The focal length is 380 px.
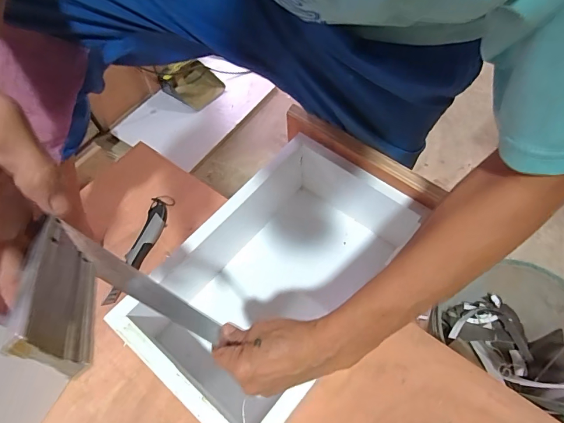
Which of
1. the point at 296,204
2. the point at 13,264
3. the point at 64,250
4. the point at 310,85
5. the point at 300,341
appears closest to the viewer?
the point at 13,264

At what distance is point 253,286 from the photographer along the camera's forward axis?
640 millimetres

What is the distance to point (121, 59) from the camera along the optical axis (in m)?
0.45

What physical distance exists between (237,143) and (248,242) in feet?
2.68

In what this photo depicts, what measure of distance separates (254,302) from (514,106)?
0.48 m

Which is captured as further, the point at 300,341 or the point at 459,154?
the point at 459,154

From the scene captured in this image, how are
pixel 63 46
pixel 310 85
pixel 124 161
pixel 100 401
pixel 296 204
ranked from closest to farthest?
pixel 63 46 → pixel 310 85 → pixel 100 401 → pixel 296 204 → pixel 124 161

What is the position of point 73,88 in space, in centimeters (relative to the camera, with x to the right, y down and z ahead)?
(-22.2, -13.0, 41.7)

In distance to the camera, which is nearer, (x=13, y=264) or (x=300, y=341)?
(x=13, y=264)

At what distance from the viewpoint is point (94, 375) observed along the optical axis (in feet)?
1.94

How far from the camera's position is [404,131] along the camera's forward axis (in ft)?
1.84

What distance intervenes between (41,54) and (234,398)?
1.606 ft

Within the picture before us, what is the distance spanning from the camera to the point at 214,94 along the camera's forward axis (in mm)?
1535

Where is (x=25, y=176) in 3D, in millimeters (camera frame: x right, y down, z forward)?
(-152, -20, 230)

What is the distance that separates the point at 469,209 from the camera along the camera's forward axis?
30.8cm

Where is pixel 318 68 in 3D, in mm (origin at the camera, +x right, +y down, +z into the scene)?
(45, -176, 484)

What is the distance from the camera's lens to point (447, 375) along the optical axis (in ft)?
1.88

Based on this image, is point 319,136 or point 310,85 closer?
point 310,85

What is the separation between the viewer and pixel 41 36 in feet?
1.23

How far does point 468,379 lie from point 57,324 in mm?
578

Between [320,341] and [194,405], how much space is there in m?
0.20

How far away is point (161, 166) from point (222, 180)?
1.696ft

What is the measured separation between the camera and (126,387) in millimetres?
590
